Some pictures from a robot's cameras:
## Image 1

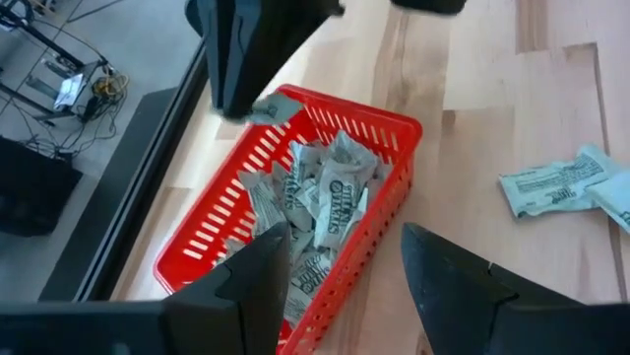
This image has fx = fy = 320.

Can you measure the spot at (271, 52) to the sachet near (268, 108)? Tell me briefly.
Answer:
It's about 4.2 cm.
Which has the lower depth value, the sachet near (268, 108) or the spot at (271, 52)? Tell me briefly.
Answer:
The spot at (271, 52).
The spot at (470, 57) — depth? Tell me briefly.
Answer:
Maybe 23.3 cm.
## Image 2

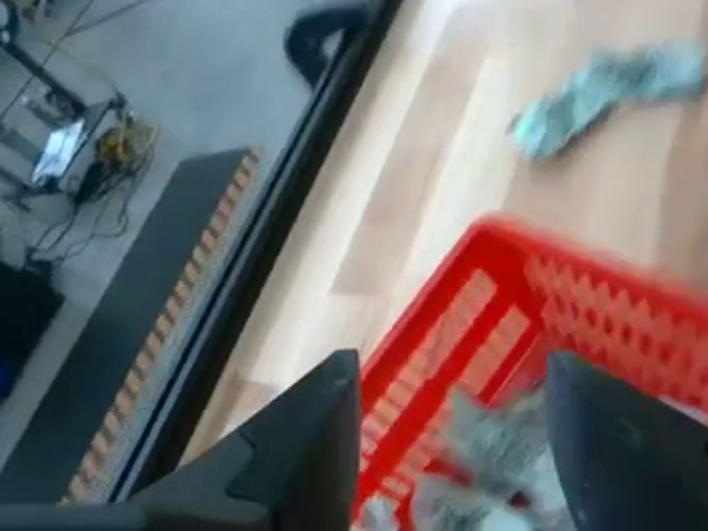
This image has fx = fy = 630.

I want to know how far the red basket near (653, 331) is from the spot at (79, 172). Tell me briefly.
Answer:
approx 296.9 cm
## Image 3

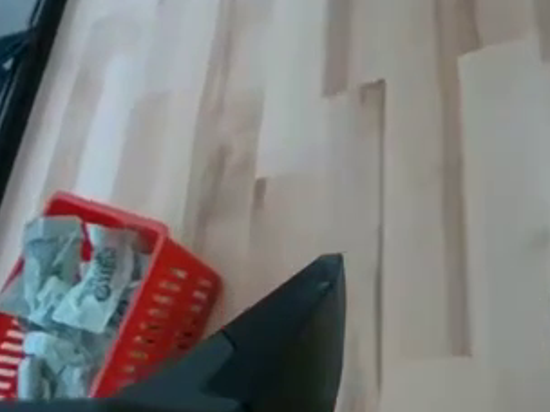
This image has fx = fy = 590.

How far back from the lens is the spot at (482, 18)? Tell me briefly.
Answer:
It's roughly 29.4 cm from the lens.
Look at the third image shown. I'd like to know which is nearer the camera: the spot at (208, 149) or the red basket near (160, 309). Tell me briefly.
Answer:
The red basket near (160, 309) is nearer.
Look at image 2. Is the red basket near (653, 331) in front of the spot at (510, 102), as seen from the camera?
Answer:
Yes
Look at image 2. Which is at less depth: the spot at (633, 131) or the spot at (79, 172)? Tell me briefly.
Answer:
The spot at (633, 131) sits closer.
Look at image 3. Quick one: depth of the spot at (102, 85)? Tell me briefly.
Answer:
I'd say 50.9 cm.
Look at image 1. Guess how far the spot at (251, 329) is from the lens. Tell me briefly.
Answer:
It's roughly 6.4 cm from the lens.
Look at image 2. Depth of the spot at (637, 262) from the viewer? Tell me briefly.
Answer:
23.6 cm or so.
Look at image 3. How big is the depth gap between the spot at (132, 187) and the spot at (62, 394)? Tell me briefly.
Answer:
It's 10.6 cm deeper.
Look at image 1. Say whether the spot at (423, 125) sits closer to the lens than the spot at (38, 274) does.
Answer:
Yes
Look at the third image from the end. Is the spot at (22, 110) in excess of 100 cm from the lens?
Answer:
Yes
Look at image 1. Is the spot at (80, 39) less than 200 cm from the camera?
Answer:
No
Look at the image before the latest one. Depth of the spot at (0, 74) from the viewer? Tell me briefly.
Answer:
The depth is 376.3 cm.
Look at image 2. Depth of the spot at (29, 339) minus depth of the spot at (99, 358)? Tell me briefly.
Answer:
31.8 cm farther.
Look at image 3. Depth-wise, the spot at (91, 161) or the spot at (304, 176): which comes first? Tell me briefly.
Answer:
The nearer one is the spot at (304, 176).
